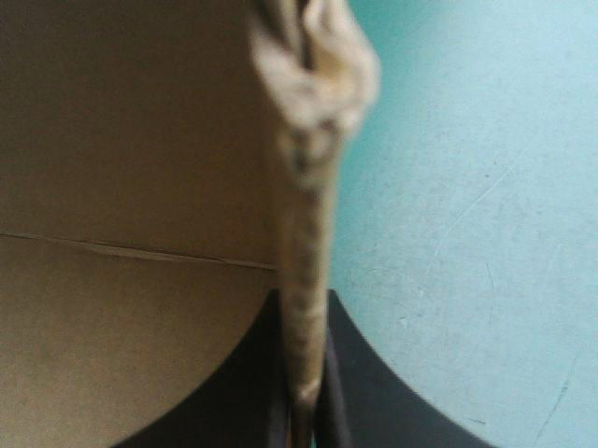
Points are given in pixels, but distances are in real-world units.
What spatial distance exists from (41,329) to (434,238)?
18.5 centimetres

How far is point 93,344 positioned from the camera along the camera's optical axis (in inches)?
8.04

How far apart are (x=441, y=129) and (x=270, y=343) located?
19.4 centimetres

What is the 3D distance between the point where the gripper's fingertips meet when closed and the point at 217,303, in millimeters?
94

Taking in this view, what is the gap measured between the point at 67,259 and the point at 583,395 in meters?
0.229

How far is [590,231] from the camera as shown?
215 mm

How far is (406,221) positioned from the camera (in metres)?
0.228

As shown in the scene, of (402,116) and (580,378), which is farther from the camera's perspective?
(402,116)

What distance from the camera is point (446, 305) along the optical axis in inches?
8.08

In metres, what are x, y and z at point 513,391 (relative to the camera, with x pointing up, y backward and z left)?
(-0.076, -0.186, -0.086)

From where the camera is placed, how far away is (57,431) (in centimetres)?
18.8

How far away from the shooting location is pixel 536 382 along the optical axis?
7.34 inches

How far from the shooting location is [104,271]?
0.217 metres

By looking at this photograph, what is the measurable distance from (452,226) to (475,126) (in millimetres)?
63

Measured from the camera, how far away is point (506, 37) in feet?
0.918

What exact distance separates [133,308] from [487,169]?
0.185m

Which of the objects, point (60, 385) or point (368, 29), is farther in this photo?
point (368, 29)

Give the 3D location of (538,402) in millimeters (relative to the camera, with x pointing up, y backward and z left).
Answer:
(-79, -183, -94)

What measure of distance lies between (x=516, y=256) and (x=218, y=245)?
0.452 feet

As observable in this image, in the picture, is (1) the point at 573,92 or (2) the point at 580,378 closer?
(2) the point at 580,378

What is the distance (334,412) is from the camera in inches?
2.73

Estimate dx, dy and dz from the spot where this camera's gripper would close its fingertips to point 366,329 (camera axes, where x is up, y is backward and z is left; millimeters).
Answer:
(-24, -82, -29)

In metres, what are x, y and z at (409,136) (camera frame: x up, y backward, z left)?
(0.036, -0.252, -0.061)

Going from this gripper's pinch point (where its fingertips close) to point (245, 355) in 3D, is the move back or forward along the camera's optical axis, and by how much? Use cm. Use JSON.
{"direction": "back", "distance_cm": 3.6}

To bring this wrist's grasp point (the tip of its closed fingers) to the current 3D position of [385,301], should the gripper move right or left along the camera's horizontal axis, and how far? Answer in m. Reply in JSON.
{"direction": "right", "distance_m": 0.038}
